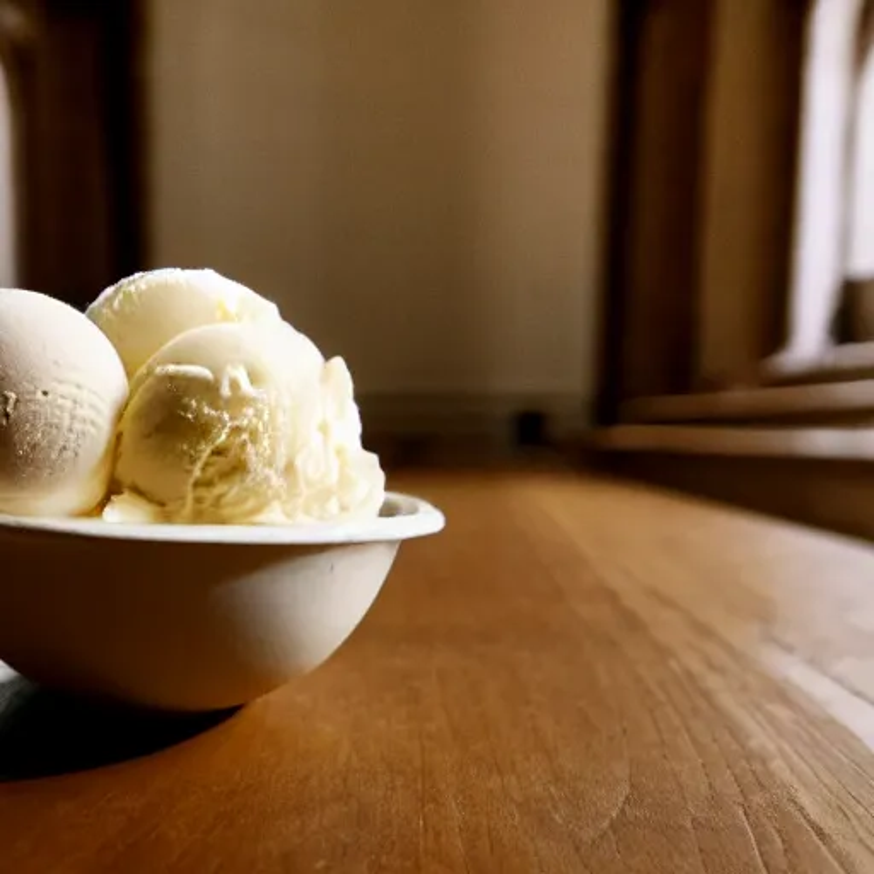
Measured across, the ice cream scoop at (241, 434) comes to 5.8 cm.
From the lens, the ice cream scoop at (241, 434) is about 38.1 cm away.
